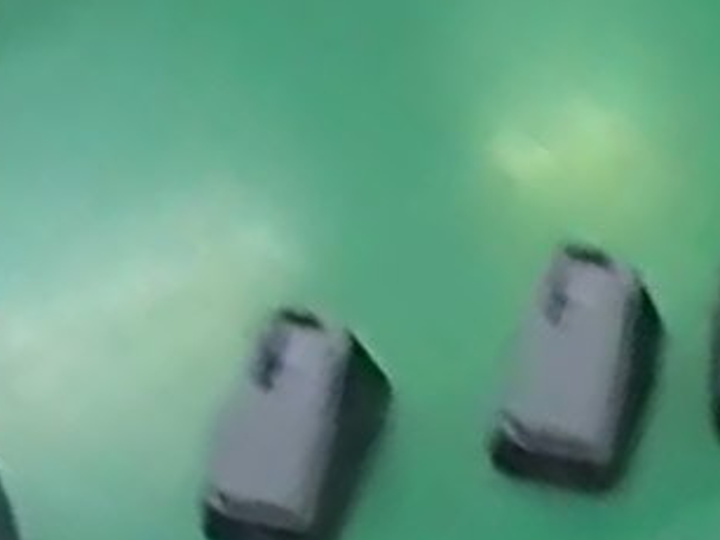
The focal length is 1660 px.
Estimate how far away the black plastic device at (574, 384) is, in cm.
50.1
